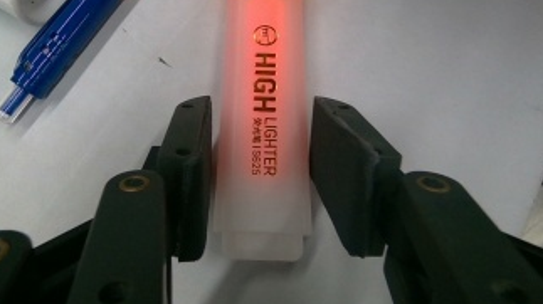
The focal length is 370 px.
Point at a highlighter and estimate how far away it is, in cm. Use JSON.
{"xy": [263, 195], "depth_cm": 8.9}
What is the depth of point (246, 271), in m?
0.101
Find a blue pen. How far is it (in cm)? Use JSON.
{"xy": [59, 42], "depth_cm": 11.5}
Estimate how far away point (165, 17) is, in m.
0.128
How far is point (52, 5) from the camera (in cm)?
12.0
